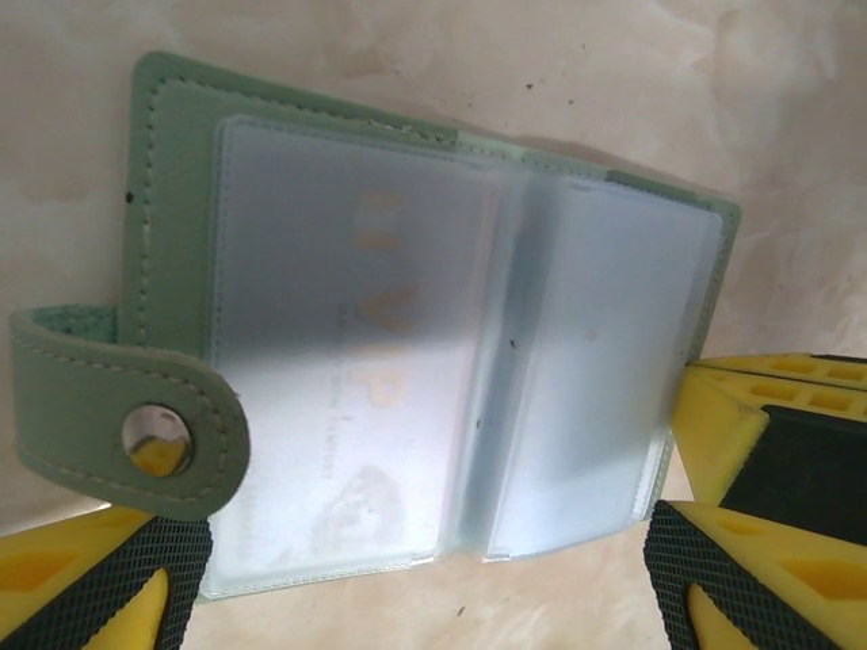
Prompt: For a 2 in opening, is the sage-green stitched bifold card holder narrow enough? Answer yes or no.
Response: No.

